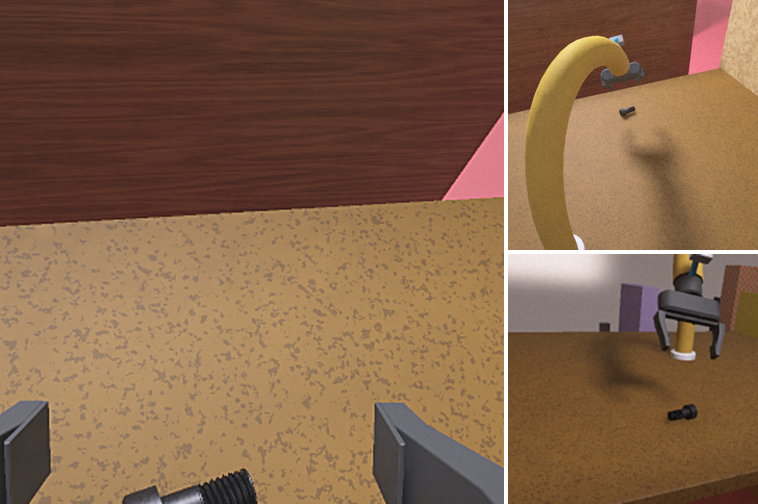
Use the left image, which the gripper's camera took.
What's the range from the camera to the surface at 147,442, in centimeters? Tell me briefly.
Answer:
From the viewpoint of this photo, the surface at 147,442 is 29.5 centimeters away.
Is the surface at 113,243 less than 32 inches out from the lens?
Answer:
Yes.
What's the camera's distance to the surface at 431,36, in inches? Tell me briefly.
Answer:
From the lens, the surface at 431,36 is about 27.9 inches away.
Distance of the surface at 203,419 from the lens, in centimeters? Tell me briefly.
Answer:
In this image, the depth of the surface at 203,419 is roughly 30.6 centimeters.
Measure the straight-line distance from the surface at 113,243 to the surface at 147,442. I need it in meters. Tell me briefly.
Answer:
Straight-line distance, the surface at 113,243 to the surface at 147,442: 0.127 meters.
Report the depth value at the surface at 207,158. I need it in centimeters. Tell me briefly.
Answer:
In camera coordinates, the surface at 207,158 has a depth of 82.1 centimeters.
